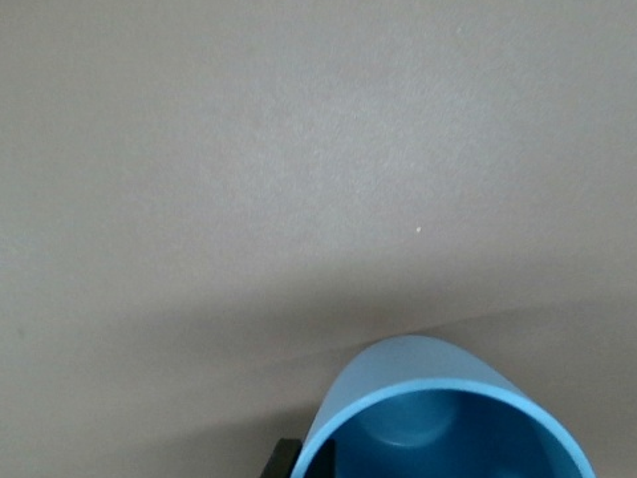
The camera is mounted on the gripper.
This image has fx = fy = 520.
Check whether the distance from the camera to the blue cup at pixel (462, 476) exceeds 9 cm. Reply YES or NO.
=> YES
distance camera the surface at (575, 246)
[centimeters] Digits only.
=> 21.3
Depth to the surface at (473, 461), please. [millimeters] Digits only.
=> 197
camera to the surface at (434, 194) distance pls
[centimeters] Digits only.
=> 21.5
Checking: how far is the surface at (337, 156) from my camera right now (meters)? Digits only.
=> 0.217
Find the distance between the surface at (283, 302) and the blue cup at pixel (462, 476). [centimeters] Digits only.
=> 10.1
